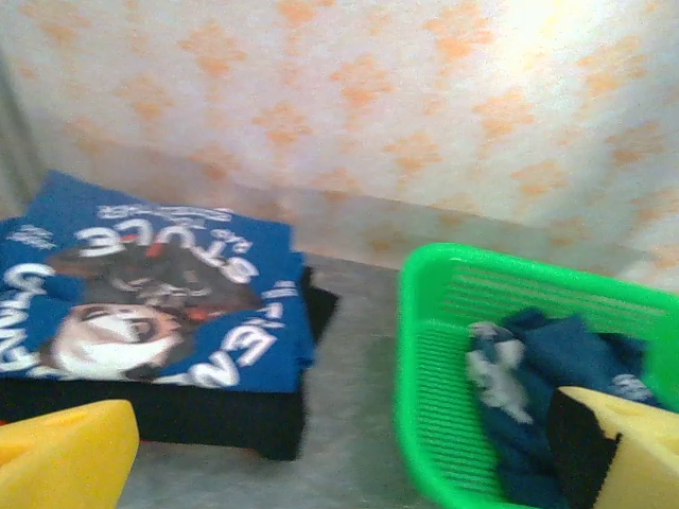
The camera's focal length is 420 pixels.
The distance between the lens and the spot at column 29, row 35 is 0.388 m.
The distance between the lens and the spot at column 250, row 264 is 0.412 m.
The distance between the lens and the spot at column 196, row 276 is 0.382 m.
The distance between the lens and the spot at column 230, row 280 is 0.393 m.
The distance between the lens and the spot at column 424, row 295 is 0.464 m.
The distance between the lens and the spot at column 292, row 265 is 0.430 m.
